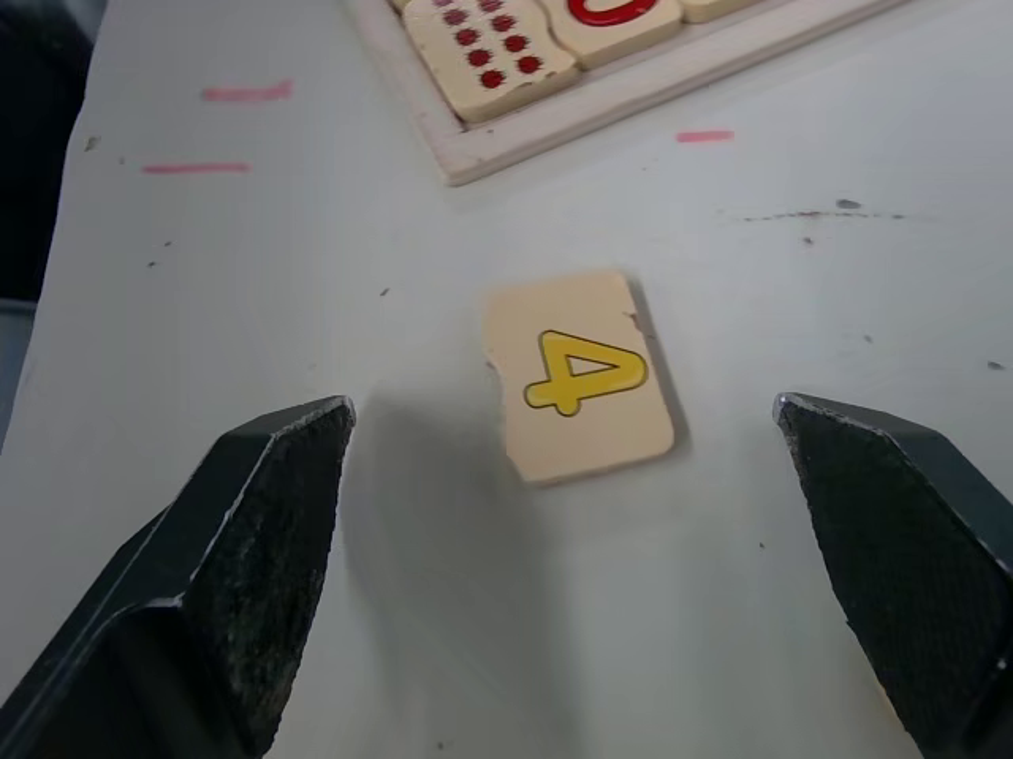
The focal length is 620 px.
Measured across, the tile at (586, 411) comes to 27 mm.
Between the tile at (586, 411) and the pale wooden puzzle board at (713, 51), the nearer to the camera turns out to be the tile.
